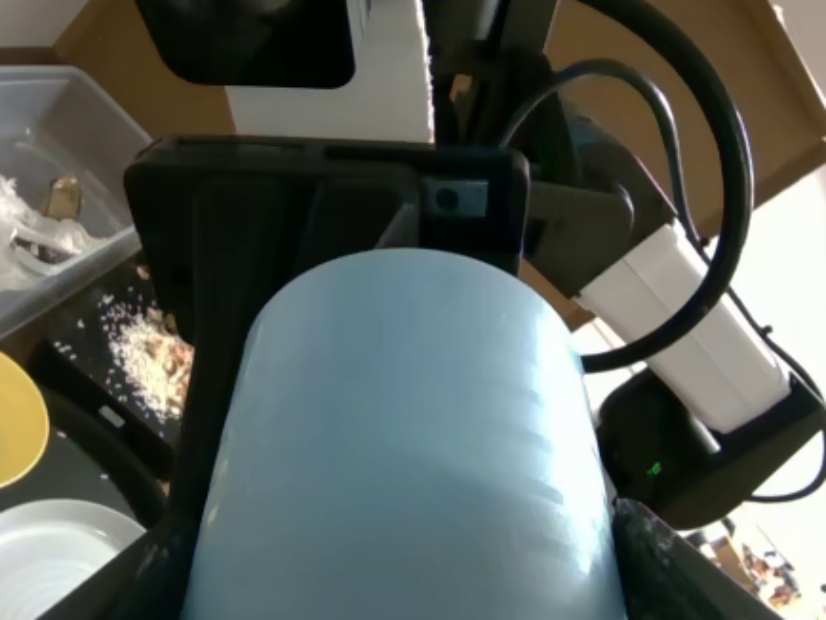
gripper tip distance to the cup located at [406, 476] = 24 millimetres
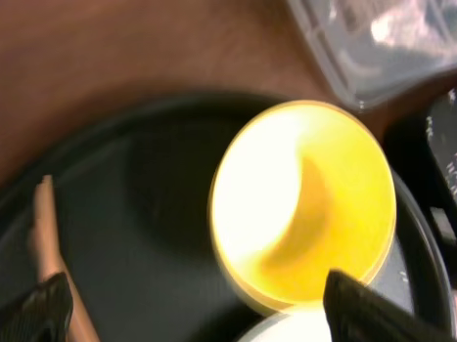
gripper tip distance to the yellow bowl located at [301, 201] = 158 millimetres
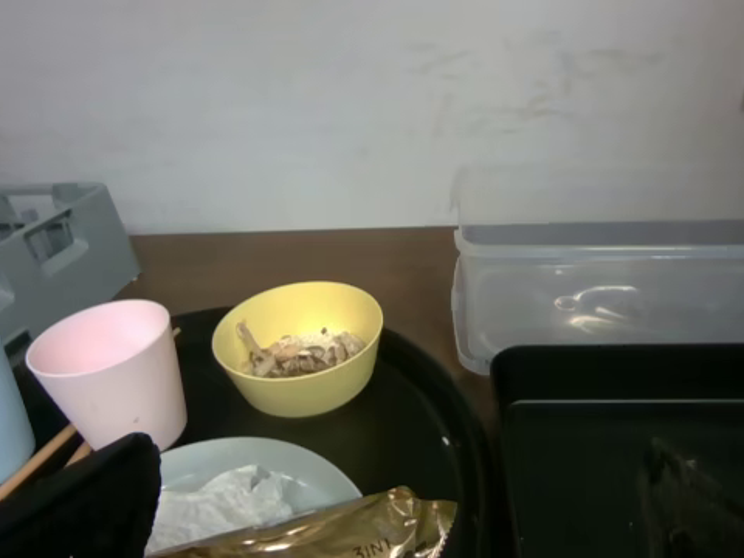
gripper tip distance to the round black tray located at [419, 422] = 243 millimetres
